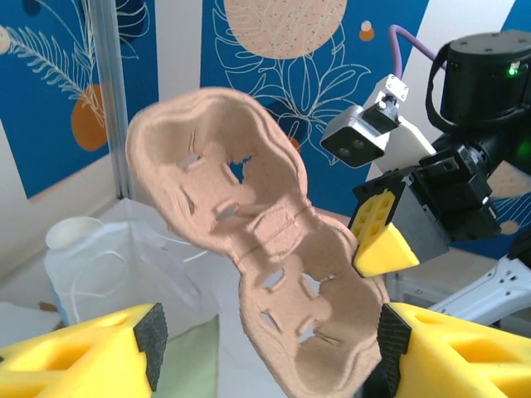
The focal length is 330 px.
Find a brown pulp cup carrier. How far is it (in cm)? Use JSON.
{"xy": [260, 220], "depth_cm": 20.2}
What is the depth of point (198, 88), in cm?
75.6
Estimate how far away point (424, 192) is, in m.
0.24
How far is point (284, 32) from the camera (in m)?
0.64
